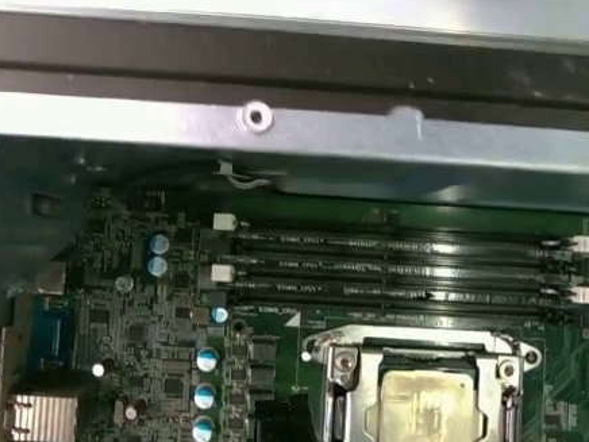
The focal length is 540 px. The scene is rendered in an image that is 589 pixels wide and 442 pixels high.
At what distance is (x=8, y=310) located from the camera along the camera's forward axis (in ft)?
0.605

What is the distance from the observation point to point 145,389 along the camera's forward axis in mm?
220

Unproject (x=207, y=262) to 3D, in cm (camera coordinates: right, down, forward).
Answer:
(-3.7, 1.8, 22.5)

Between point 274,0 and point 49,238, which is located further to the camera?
point 274,0

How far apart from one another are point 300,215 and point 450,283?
2.76 inches

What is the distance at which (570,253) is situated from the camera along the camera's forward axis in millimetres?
229

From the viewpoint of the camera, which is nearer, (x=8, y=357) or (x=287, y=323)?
(x=8, y=357)

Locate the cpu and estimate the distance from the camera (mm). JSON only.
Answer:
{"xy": [428, 414], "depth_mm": 224}

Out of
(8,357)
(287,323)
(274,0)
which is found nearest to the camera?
(8,357)

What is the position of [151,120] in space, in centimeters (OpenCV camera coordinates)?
(-2.1, -1.5, 7.9)

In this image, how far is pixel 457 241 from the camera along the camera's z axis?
0.773 feet

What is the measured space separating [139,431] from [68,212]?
0.107 metres

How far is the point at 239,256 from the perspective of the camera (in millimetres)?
221

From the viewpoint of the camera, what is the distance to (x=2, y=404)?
182 millimetres

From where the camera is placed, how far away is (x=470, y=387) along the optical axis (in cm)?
22.7

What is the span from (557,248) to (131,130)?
20.6 cm

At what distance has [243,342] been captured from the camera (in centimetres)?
22.5

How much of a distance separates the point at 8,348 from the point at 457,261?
0.181 metres
